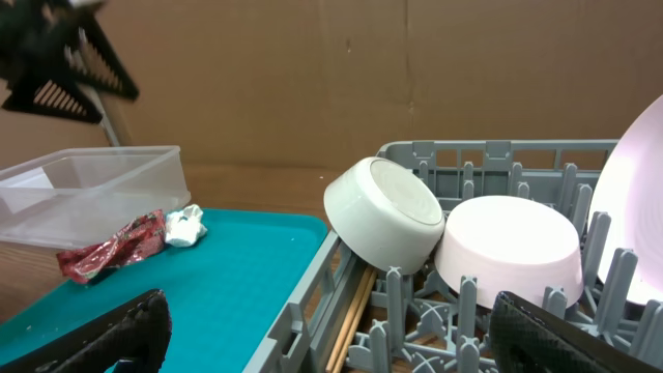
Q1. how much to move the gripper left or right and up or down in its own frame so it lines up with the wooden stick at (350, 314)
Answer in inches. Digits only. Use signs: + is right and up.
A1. 0.7, -5.9

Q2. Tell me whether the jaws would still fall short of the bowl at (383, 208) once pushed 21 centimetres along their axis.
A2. no

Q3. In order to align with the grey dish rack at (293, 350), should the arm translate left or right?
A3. left

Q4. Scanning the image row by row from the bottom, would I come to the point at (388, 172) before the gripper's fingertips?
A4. no

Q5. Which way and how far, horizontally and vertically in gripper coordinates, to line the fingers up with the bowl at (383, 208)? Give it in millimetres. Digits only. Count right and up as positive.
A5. 43, -57

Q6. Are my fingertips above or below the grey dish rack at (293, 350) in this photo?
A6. above

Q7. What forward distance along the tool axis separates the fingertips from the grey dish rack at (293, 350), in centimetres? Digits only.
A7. 7.5

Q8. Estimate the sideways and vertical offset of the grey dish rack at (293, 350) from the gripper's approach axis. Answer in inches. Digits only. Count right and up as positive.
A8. -0.9, -4.3

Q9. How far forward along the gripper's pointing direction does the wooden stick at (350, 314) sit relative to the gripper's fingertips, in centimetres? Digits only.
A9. 14.6

